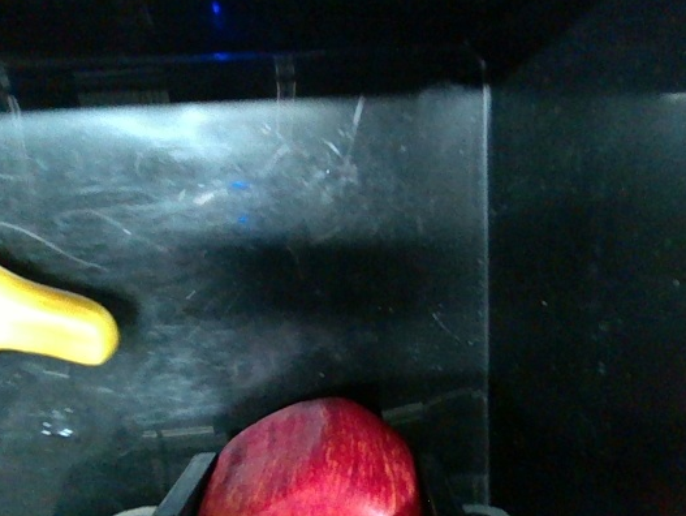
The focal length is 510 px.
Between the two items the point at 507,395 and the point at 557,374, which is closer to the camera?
the point at 557,374

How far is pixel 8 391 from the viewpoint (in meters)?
0.158

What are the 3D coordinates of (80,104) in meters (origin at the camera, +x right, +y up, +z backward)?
(-0.075, 0.044, -0.147)

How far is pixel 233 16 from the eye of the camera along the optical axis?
0.141 metres

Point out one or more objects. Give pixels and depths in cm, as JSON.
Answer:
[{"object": "red apple", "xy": [307, 489], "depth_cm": 12.0}, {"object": "bin floor", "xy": [320, 216], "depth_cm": 16.5}]

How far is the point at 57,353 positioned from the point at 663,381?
5.96 inches

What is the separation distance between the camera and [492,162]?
6.60 inches

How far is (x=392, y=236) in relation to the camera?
6.69 inches

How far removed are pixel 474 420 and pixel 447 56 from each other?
12.9cm

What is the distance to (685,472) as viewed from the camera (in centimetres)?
10.2

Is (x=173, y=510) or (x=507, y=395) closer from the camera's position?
(x=173, y=510)

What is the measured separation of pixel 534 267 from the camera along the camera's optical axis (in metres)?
0.151

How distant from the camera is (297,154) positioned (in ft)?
0.524

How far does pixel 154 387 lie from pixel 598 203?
14.4 cm

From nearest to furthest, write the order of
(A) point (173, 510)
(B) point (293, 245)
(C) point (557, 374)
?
(A) point (173, 510), (C) point (557, 374), (B) point (293, 245)

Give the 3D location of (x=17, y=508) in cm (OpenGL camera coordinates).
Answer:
(-11.0, -8.4, -16.6)

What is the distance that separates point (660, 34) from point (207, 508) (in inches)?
5.82

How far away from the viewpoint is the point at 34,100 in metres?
0.145
